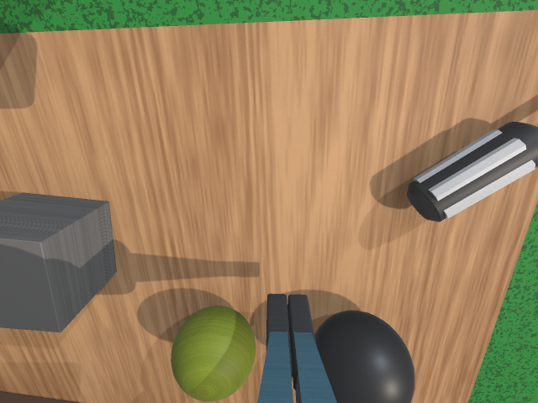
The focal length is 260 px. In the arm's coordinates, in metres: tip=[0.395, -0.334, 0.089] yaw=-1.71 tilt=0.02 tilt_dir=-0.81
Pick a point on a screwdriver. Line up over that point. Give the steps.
Screwdriver: pixel (475, 171)
Going straight down, the gripper lands at: (283, 270)
Error right in the image ≈ 0.073 m
Error up in the image ≈ 0.063 m
Image right, in the arm's axes = (cos(yaw), sin(yaw)) = (cos(-1.71), sin(-1.71)) = (-0.139, -0.990)
Image up, in the arm's axes = (-sin(yaw), cos(yaw)) = (0.990, -0.139)
Move = error right × image right + error up × image up = 0.073 × (-0.139, -0.990) + 0.063 × (0.990, -0.139) = (0.052, -0.081) m
New position = tip + move = (0.395, -0.334) + (0.052, -0.081) = (0.447, -0.415) m
Length of the move = √(0.052² + (-0.081)²) = 0.096 m
Lined up already (within 0.02 m)? 0.096 ≥ 0.02, so no
